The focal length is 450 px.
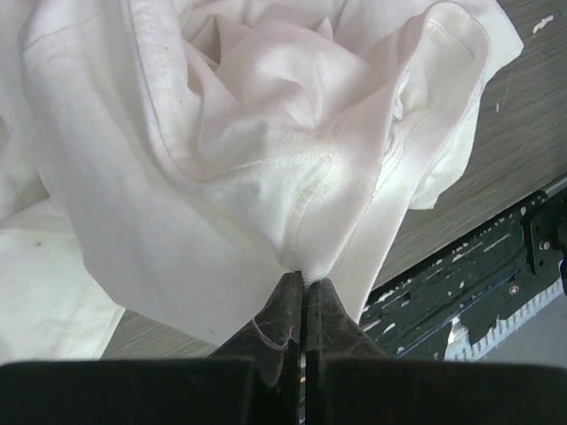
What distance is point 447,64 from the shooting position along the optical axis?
217mm

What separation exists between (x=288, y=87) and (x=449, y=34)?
9.9cm

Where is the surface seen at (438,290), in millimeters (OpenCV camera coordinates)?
(138, 70, 389)

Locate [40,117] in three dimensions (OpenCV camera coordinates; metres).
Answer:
(-0.099, -0.039, 0.190)

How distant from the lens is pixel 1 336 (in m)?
0.236

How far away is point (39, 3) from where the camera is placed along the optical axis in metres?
0.189

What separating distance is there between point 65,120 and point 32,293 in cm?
10.6

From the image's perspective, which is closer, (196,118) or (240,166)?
(240,166)

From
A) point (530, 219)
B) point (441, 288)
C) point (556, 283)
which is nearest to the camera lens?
point (441, 288)

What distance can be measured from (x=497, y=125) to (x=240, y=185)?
1.061 feet

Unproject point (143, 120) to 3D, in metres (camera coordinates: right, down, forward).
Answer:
(-0.053, -0.035, 0.174)

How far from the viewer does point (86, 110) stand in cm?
18.1

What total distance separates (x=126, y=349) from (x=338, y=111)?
19.3 cm

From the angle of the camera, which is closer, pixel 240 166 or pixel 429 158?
pixel 240 166

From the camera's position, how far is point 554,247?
447 millimetres

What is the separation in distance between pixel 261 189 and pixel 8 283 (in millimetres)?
159

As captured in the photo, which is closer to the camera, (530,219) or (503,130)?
(503,130)

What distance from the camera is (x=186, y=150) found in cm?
17.2

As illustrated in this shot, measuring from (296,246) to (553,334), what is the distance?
0.477 metres

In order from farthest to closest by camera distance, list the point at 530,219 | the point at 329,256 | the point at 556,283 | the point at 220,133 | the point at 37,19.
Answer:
the point at 556,283
the point at 530,219
the point at 37,19
the point at 220,133
the point at 329,256

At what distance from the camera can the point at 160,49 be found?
17.8cm

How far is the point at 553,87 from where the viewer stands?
1.379 ft

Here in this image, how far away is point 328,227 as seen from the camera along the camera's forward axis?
0.490ft
